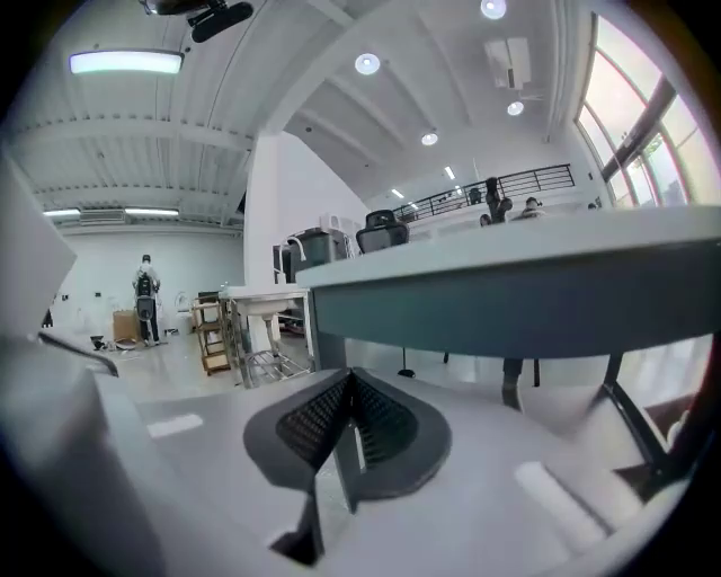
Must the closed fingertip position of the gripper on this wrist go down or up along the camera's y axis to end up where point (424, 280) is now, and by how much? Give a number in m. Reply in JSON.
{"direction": "up", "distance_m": 0.057}

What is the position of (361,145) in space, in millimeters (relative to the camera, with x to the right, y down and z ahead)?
(102, -5228, 5391)

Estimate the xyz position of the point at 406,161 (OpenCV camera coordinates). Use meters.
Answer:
(1.825, -4.693, 5.566)

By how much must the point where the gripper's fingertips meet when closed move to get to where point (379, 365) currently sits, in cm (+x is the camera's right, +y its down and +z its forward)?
(12.2, 40.1, 78.6)

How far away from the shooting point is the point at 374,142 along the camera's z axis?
5295 millimetres

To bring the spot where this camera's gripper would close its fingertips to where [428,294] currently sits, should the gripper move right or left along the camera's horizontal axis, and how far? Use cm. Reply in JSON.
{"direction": "right", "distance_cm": 7.7}

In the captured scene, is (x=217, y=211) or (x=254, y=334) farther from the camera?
(x=217, y=211)

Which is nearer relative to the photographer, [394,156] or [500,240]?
[500,240]

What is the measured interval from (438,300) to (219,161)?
11.409ft

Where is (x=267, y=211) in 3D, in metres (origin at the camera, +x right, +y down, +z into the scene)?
(-0.897, -0.723, 1.493)

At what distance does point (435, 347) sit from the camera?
0.16m

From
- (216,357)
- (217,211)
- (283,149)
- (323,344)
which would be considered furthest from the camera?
(217,211)

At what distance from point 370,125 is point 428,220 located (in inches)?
153.29

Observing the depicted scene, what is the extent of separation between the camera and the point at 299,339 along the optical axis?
1473mm

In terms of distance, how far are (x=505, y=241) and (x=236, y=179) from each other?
3.42m

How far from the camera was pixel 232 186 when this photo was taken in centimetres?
232.1

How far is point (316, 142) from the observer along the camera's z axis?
4837mm

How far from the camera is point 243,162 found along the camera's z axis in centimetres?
186.4

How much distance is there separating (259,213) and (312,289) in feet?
5.19

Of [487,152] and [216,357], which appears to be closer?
[216,357]

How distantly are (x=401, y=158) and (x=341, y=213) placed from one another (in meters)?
4.41

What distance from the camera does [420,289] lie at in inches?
6.56

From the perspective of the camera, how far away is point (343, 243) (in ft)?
5.55

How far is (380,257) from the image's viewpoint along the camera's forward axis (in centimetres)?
18.6

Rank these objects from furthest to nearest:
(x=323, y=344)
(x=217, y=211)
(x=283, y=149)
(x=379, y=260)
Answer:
(x=217, y=211)
(x=283, y=149)
(x=323, y=344)
(x=379, y=260)

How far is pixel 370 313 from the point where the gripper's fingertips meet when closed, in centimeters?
11.2

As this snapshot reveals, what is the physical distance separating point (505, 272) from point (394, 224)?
1506mm
